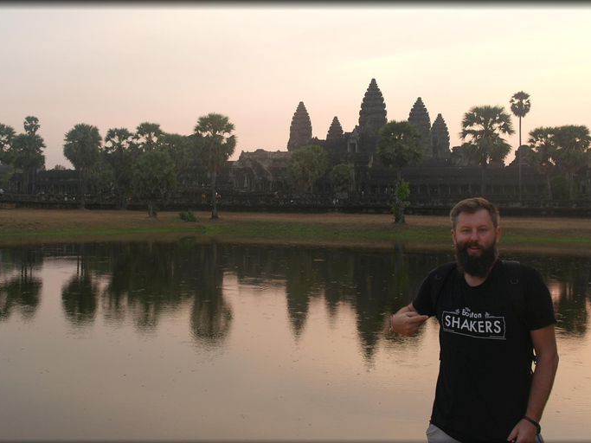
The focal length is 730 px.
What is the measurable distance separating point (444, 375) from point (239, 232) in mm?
41345

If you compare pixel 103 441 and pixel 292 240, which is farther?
pixel 292 240

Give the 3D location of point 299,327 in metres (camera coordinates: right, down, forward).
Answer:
(0.08, 2.01, 13.88)

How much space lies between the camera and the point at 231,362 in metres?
11.0

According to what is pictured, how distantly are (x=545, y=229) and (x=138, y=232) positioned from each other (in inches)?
937

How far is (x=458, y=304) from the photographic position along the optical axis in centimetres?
448

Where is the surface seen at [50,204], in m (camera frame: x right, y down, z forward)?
(-20.58, -1.42, 61.74)

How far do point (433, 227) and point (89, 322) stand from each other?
3292 centimetres

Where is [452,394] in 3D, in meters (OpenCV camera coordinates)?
(0.97, 1.07, 4.52)

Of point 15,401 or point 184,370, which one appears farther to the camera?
point 184,370

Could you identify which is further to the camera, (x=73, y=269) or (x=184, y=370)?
(x=73, y=269)

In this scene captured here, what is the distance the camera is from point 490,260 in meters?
4.39

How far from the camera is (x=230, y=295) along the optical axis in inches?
708

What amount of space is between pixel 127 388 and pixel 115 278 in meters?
11.6

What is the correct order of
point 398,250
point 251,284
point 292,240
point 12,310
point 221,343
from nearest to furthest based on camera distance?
point 221,343
point 12,310
point 251,284
point 398,250
point 292,240

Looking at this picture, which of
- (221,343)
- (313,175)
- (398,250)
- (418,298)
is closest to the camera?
(418,298)

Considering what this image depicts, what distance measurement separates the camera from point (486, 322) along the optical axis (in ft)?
14.3

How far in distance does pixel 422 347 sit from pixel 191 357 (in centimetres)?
385

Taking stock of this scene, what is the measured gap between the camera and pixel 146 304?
52.8ft

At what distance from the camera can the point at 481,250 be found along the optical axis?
173 inches

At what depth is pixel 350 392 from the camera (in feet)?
31.0

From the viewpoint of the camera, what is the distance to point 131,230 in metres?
44.3

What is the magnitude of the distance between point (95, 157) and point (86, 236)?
105ft
